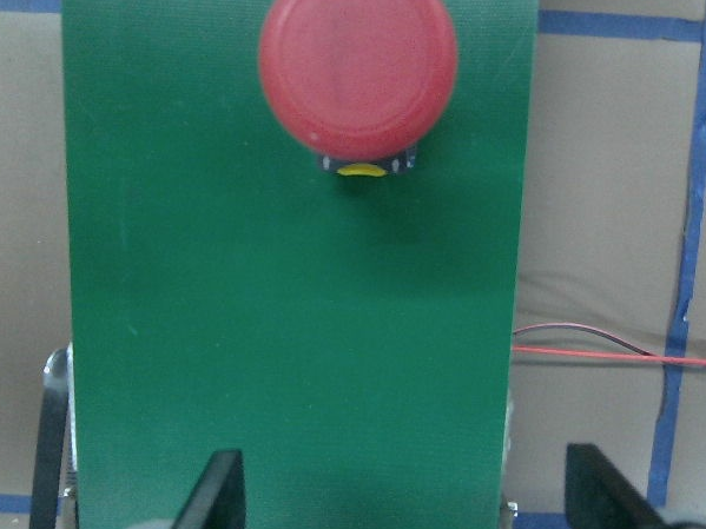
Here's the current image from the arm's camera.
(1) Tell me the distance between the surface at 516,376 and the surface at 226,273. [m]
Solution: 0.153 meters
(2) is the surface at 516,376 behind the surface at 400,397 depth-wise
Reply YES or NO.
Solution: YES
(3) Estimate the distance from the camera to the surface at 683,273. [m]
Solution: 0.253 meters
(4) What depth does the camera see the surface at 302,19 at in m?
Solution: 0.127 meters
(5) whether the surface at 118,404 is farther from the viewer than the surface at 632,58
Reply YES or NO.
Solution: NO
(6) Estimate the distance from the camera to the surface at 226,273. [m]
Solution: 0.182 meters
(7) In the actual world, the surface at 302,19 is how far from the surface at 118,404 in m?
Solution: 0.140 meters
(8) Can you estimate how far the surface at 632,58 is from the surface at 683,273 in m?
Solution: 0.101 meters
